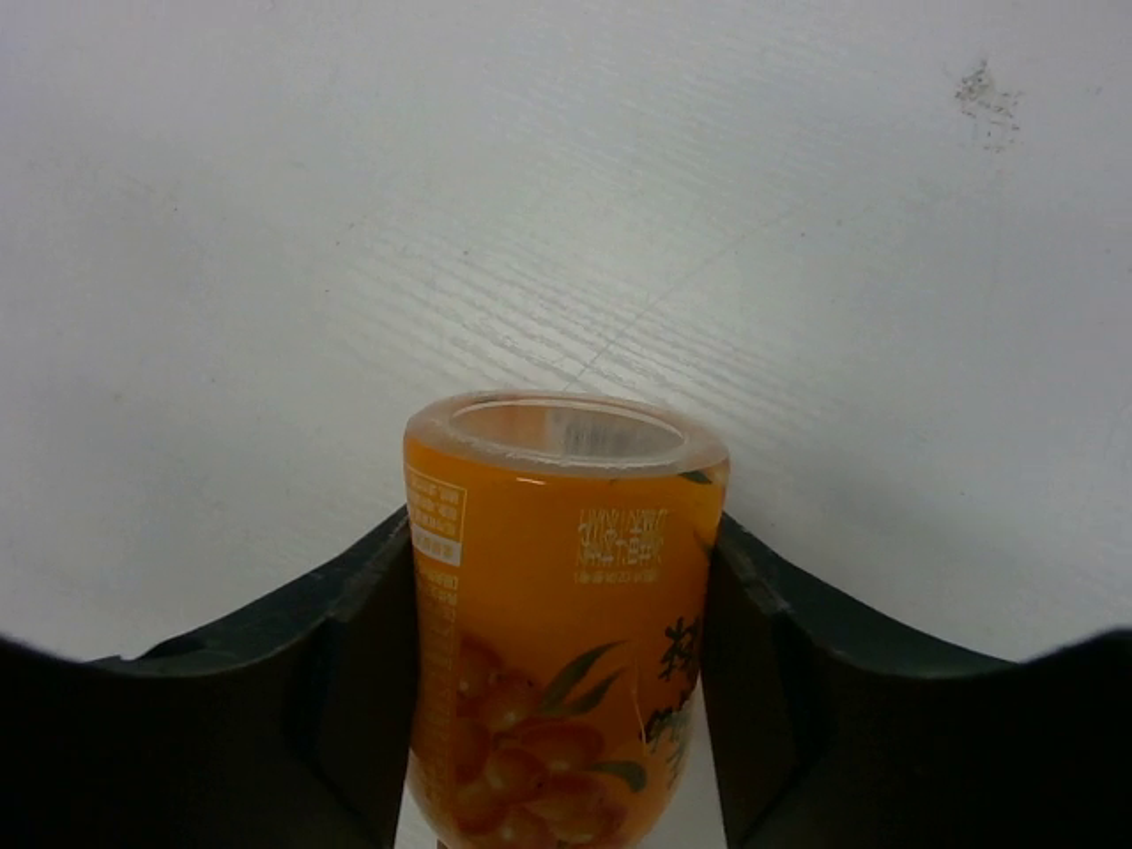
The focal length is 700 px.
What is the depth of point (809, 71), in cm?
17.6
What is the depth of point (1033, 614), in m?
0.166
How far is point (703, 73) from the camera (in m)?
0.180
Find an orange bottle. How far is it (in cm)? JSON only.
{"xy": [563, 531], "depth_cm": 10.3}
